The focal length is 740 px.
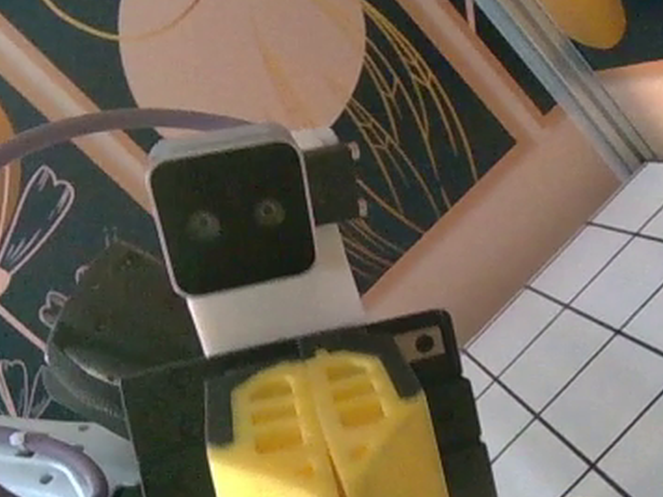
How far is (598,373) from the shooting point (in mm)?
586

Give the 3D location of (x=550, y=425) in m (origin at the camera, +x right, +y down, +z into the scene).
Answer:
(0.179, 0.145, 0.584)

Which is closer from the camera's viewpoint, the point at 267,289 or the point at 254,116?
the point at 267,289

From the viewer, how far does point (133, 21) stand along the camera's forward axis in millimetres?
777

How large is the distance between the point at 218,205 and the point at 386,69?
2.116ft

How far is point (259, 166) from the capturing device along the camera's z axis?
0.672 feet

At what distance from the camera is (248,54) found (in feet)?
2.613

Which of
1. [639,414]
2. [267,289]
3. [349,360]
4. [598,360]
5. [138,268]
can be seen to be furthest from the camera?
[598,360]

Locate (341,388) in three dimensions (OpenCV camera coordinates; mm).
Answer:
(3, 34, 178)

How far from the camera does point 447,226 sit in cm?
84.6

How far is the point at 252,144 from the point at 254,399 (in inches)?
2.69

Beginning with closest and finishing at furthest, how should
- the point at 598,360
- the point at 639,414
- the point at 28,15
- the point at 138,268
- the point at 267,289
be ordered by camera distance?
1. the point at 267,289
2. the point at 138,268
3. the point at 639,414
4. the point at 598,360
5. the point at 28,15

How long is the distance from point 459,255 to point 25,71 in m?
0.494

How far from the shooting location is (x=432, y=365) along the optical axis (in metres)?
0.231

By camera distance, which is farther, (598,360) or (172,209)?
(598,360)

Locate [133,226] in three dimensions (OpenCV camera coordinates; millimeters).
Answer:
(-208, -23, 805)

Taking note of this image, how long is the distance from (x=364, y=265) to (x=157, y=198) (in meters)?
0.646

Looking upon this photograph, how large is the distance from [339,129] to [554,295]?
293 millimetres

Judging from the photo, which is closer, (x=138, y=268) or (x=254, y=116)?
(x=138, y=268)

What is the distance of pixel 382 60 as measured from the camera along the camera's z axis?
81.4 cm

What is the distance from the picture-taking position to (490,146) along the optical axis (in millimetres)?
841

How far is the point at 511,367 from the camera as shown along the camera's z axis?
69.9 cm

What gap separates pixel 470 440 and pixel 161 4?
67.1 centimetres
